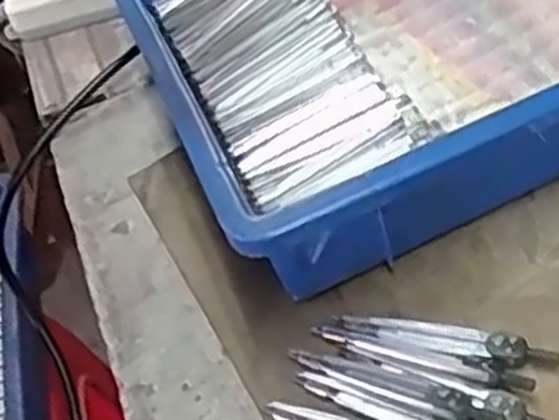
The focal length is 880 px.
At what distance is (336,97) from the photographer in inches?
19.27

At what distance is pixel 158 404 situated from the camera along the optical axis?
0.44m

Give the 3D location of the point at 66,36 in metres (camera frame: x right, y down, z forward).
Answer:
(-0.154, -0.127, 0.669)

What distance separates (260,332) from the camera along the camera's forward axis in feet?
1.50

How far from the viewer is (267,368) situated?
1.453 ft

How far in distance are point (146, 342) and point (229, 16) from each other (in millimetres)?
194

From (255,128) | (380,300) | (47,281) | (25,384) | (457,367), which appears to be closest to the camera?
(457,367)

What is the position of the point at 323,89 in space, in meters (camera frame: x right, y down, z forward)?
(0.025, -0.068, 0.494)

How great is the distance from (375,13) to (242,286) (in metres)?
0.22

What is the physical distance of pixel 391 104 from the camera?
48.5 centimetres

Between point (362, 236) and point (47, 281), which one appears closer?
point (362, 236)

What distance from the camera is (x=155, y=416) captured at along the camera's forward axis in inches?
17.35

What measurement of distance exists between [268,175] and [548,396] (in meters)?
0.19

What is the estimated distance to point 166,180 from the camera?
54.4cm

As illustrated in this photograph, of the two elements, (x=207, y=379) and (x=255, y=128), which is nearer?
(x=207, y=379)

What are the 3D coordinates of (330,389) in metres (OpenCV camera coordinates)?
(0.024, 0.084, 0.419)

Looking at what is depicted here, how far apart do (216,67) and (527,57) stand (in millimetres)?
191

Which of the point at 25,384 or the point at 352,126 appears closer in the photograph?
the point at 352,126

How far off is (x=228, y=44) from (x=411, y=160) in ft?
0.54

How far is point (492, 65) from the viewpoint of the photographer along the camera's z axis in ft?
1.74

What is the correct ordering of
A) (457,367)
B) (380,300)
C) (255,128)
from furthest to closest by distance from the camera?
(255,128), (380,300), (457,367)

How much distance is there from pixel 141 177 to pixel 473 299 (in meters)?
0.22

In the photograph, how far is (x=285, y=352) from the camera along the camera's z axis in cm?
44.4
